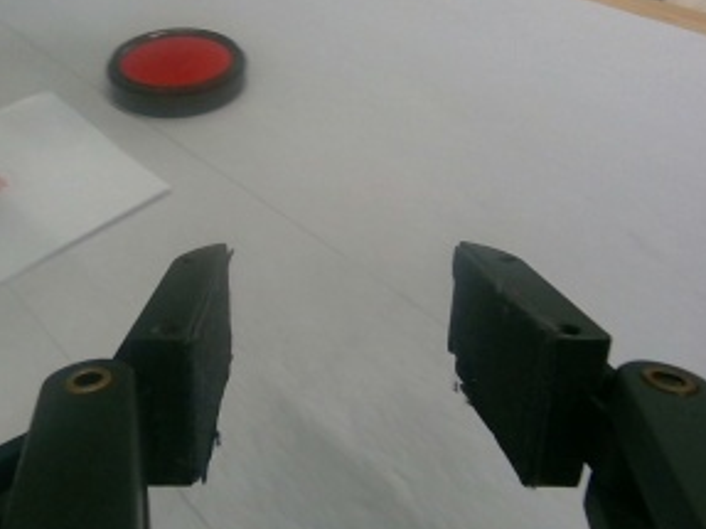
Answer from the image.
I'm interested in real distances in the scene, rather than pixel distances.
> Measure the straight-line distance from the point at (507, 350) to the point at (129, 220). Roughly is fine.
Somewhere around 16 centimetres.
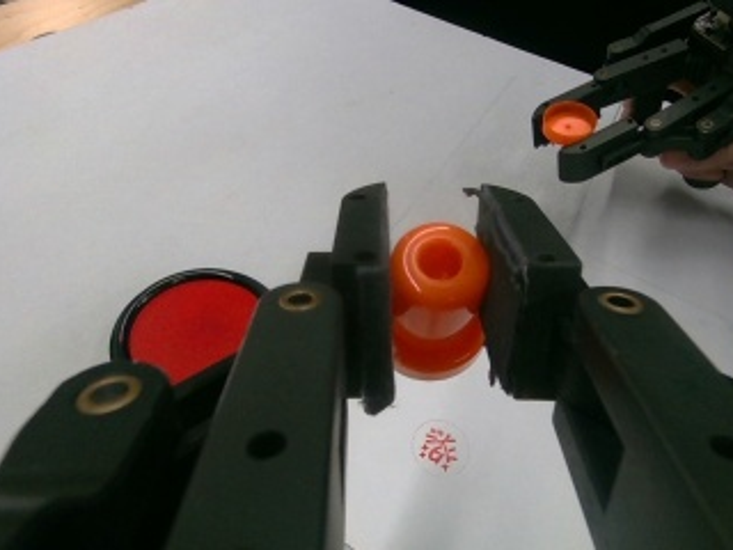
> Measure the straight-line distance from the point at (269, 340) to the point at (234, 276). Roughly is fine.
Somewhere around 17 centimetres.
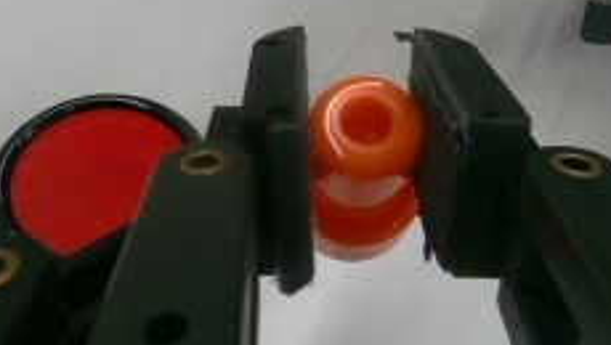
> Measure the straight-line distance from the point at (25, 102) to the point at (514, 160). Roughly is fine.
Somewhere around 18 centimetres.
